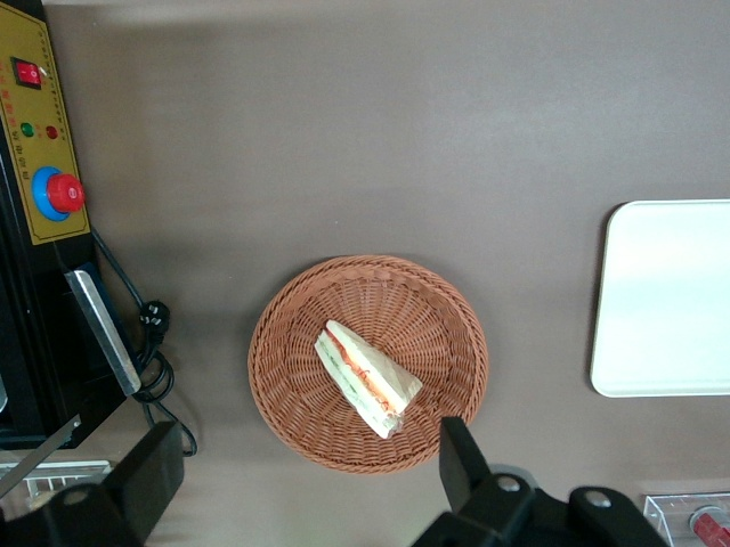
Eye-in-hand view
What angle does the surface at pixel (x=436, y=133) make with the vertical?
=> approximately 90 degrees
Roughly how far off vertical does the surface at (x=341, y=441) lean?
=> approximately 36 degrees
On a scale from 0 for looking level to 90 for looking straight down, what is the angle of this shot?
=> approximately 76 degrees
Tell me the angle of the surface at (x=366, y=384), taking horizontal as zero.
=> approximately 42 degrees
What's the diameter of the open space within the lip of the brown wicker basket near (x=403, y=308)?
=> approximately 0.272 meters
